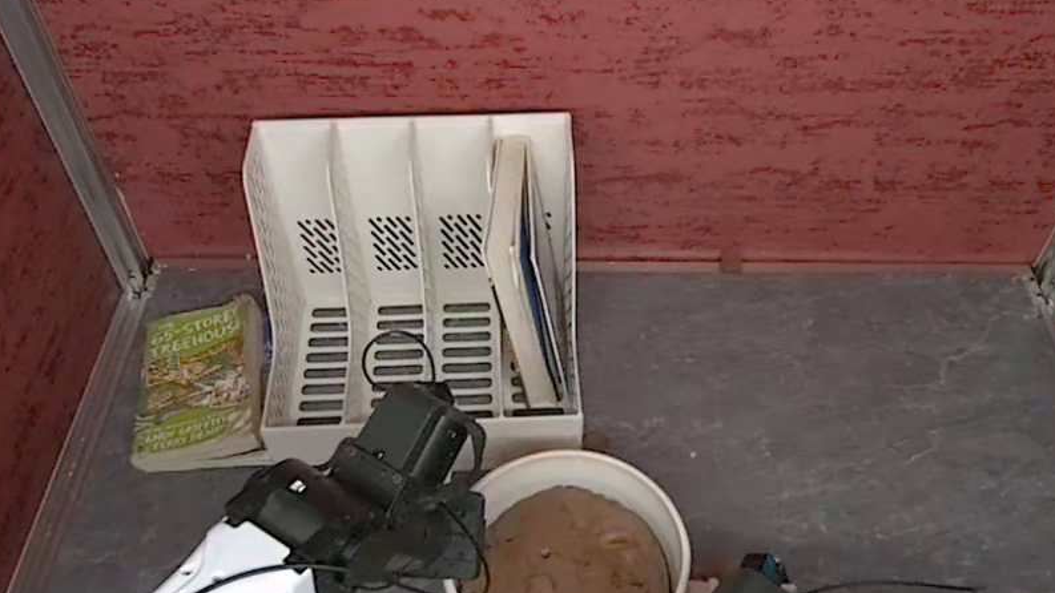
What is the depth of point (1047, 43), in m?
1.027
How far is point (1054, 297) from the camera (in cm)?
127.8
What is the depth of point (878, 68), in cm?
104.7
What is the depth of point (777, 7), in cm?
98.7
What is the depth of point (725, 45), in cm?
102.6
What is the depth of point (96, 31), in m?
1.011
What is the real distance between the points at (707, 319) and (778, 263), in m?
0.160
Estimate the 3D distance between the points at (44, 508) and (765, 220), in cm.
91.2
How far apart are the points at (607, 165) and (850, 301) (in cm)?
35.5
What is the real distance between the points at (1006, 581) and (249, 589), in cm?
77.4
